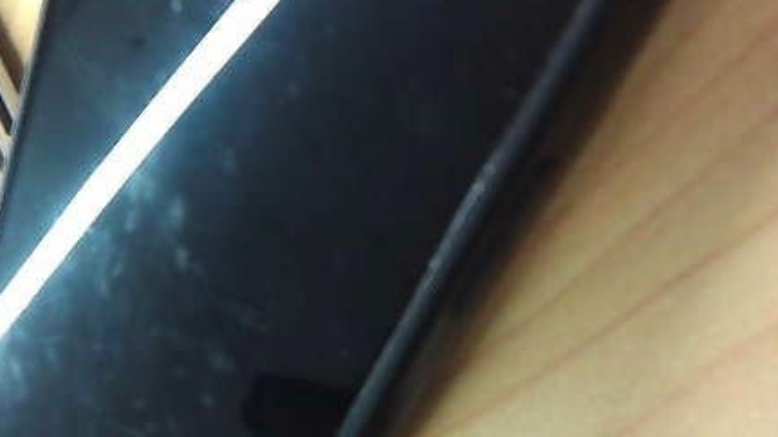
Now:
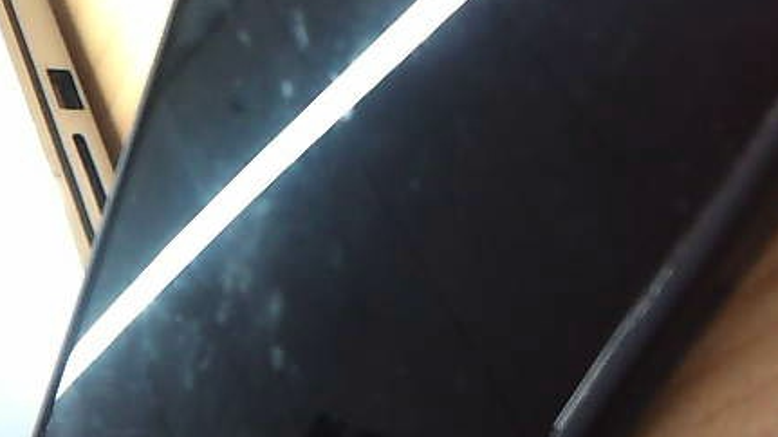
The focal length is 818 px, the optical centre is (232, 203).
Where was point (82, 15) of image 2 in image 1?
out of view
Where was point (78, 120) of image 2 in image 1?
out of view
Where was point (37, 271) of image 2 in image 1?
out of view
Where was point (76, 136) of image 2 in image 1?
out of view
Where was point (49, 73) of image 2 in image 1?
out of view
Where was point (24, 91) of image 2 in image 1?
out of view
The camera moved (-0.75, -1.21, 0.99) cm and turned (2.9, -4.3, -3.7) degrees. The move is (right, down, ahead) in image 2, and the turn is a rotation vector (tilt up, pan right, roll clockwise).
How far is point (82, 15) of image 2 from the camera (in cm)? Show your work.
In image 1: out of view, so can't triangulate
Estimated depth ≈ 19.8 cm
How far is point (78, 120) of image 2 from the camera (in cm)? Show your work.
In image 1: out of view, so can't triangulate
Estimated depth ≈ 19.3 cm
